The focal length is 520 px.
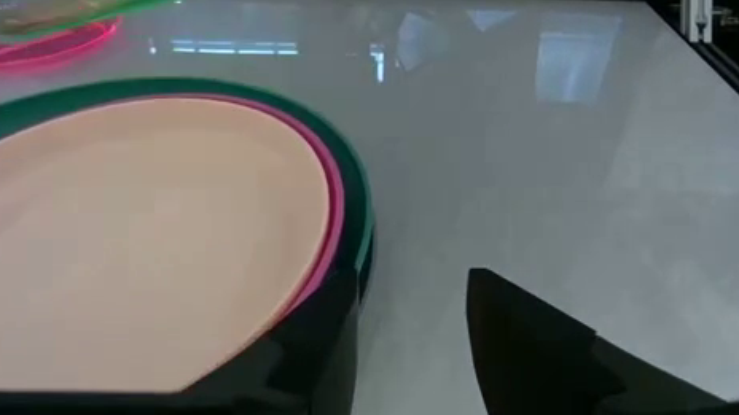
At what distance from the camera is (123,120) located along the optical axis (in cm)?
27.4

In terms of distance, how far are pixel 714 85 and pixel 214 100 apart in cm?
38.2

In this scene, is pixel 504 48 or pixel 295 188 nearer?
pixel 295 188

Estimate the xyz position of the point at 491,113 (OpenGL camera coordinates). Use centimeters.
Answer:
(8.6, 6.7, -36.6)

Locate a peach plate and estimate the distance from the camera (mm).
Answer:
(88, 240), 242 mm

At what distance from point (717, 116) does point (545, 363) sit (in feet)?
1.255

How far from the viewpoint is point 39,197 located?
0.252 metres

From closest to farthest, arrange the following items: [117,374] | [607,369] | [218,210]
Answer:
[607,369], [117,374], [218,210]

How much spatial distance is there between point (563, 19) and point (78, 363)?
50.1 centimetres

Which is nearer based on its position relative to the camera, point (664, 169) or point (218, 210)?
point (218, 210)

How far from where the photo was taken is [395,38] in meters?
0.466

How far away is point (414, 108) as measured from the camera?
0.369 meters

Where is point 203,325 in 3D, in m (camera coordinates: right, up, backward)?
(-0.067, -0.047, -0.207)

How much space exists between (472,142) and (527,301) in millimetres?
257

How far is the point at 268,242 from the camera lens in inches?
9.13

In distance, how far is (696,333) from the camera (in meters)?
0.222

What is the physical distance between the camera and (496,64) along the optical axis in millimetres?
429

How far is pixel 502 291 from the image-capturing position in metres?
0.092
